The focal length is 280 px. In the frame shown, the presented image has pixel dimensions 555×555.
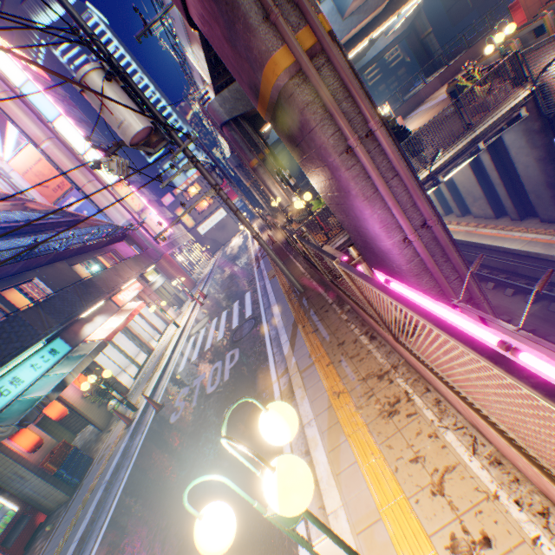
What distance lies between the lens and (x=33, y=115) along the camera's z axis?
24.1m

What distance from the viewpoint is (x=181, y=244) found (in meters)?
35.3

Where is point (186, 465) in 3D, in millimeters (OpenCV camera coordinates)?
(-2064, 4236, 6262)

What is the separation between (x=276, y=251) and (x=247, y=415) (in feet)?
37.3

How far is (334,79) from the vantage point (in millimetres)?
5742

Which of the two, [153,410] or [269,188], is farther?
[269,188]

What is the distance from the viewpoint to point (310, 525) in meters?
3.52

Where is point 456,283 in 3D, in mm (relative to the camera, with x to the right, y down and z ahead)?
(4714, 148, 7305)

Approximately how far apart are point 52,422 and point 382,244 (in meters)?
16.5

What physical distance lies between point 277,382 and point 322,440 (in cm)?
240

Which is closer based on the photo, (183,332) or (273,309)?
(273,309)

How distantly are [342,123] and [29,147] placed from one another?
29.5m

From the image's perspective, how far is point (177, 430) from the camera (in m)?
7.80

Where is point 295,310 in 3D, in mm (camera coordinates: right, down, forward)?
(532, 998, 8297)

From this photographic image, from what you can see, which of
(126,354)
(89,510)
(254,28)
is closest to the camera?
(254,28)

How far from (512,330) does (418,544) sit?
298 centimetres

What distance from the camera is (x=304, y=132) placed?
6281 millimetres

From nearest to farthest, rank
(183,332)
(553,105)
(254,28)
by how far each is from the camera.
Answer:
1. (254,28)
2. (553,105)
3. (183,332)

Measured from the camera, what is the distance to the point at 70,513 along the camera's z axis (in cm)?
762

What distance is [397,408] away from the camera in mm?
3762

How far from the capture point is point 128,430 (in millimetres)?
9625

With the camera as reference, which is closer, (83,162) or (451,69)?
(451,69)

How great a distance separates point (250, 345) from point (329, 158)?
19.7ft
